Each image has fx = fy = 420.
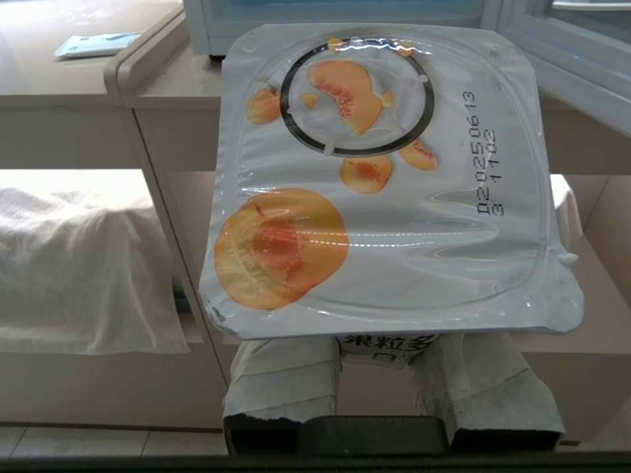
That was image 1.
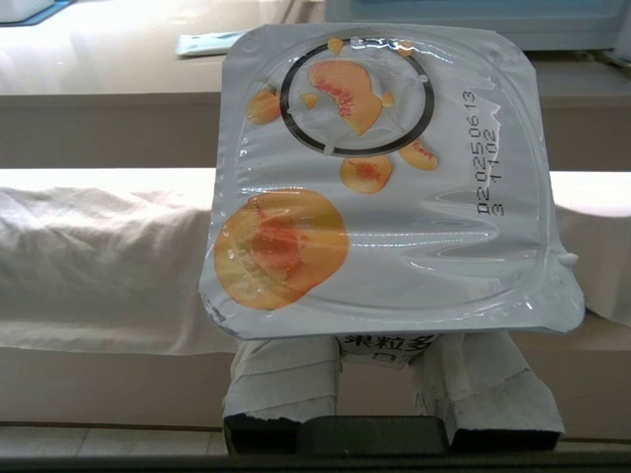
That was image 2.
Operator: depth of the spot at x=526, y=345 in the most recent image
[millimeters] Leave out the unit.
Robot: 791
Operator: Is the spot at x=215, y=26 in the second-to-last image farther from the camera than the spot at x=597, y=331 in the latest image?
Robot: no
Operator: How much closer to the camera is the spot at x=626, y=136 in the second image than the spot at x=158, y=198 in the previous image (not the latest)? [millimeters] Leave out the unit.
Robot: 113
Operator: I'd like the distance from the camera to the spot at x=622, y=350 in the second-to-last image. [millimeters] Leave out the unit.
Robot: 787
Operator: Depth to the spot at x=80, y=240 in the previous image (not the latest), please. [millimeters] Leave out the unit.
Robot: 807
